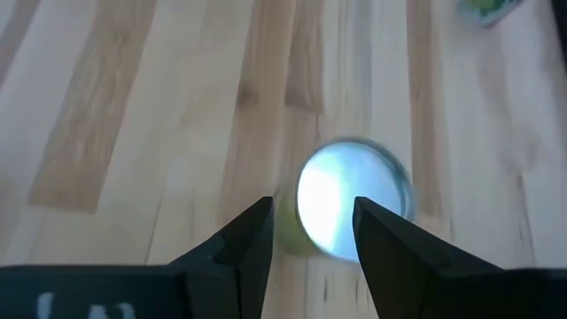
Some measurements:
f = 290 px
The silver lid seen at (351, 169) is positioned to the gripper's right.
Only counting the approach direction, the silver lid seen at (351, 169) is forward of the fingertip plane by 5.1 centimetres.
